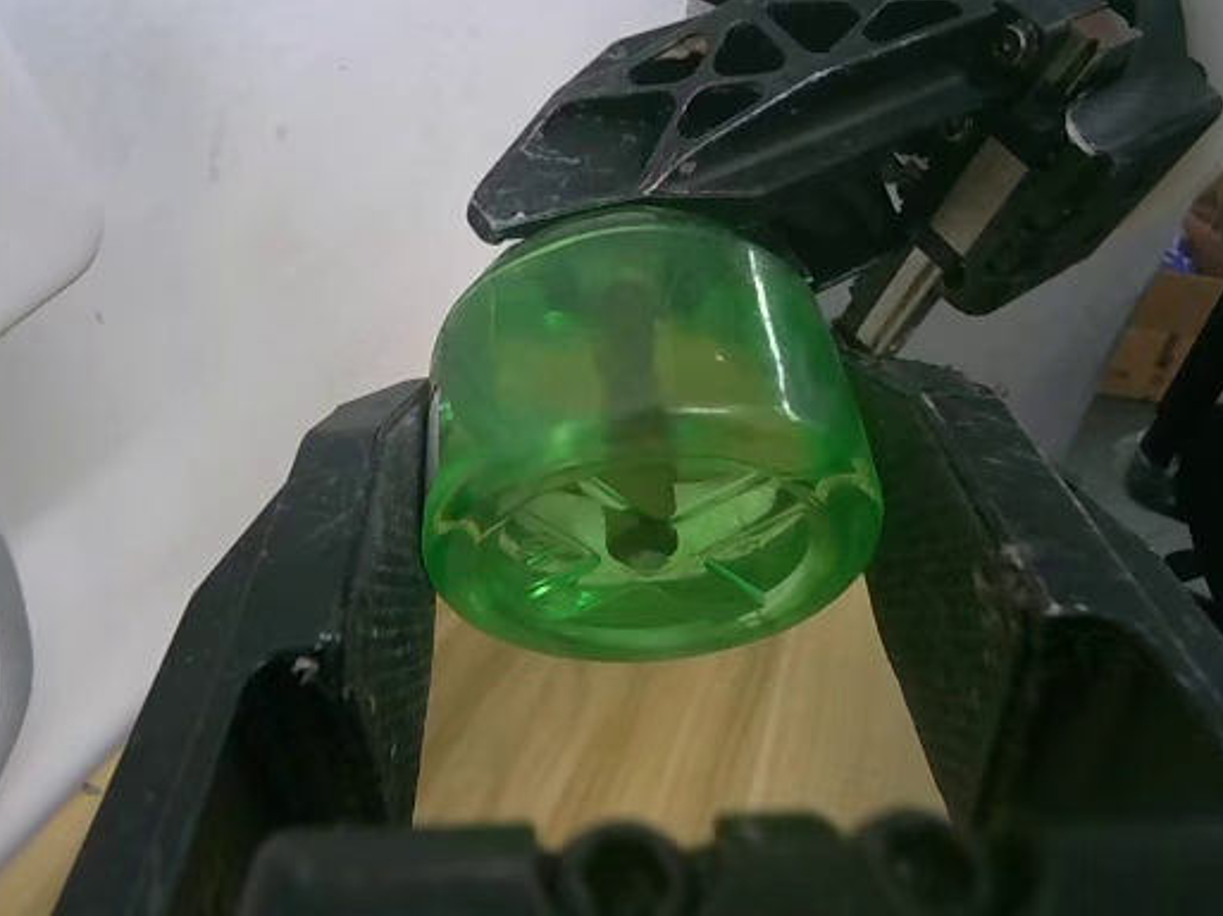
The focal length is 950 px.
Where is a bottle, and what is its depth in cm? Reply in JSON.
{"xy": [654, 487], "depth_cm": 8.1}
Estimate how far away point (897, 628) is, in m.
0.084
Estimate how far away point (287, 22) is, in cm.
36.0
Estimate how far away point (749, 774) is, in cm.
33.4
